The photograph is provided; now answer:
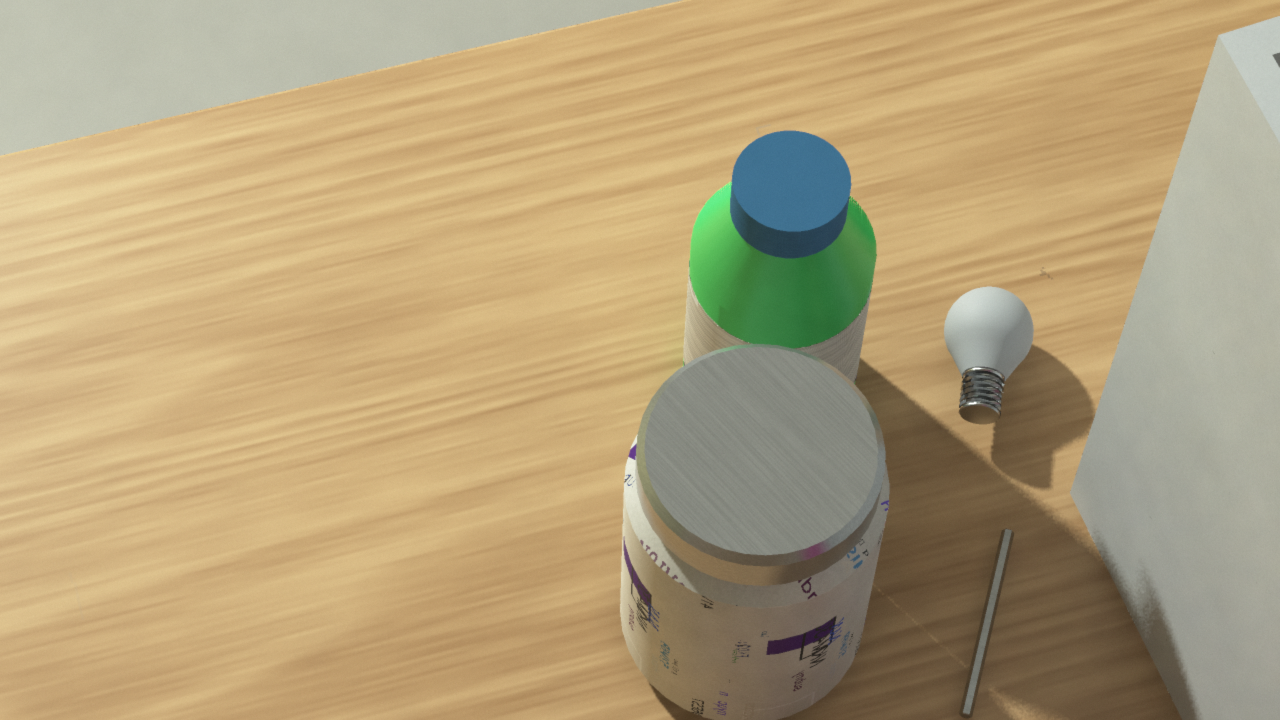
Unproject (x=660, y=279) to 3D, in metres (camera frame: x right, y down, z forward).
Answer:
(0.006, -0.023, 0.865)

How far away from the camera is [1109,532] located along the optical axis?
811 mm

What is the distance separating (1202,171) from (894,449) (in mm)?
189

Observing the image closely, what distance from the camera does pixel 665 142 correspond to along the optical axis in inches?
34.94

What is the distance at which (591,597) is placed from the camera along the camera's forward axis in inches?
32.14

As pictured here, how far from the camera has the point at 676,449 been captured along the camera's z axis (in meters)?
0.726

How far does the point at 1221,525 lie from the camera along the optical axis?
0.729 meters

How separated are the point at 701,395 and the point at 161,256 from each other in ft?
0.675

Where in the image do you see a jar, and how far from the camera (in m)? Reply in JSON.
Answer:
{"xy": [751, 532], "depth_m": 0.715}

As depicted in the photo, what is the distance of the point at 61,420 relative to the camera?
2.754ft

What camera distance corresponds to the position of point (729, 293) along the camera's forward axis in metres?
0.772

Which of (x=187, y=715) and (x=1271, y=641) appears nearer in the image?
(x=1271, y=641)

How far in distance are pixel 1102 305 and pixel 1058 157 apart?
2.01 inches

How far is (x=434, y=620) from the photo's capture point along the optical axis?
0.812 m

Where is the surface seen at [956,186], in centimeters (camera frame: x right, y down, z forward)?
(9.3, -5.1, 88.2)

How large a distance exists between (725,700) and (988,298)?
14.0cm

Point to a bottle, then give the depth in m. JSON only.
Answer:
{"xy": [782, 256], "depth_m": 0.759}

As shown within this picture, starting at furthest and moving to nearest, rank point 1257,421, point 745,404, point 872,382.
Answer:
point 872,382 > point 745,404 > point 1257,421

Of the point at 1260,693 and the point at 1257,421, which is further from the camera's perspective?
the point at 1260,693
